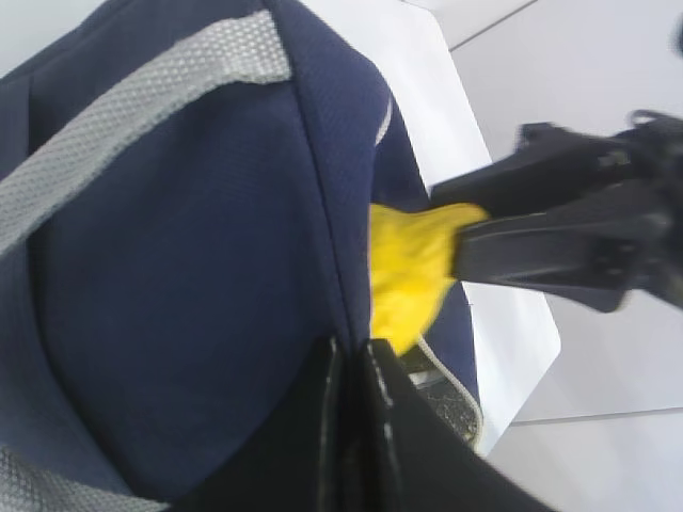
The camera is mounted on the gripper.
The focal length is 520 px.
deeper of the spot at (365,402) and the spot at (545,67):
the spot at (545,67)
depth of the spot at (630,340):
864 mm
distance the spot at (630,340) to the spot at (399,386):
909 mm
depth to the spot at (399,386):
93 mm
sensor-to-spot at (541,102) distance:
827 mm
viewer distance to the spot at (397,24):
772 mm
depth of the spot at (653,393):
862 mm
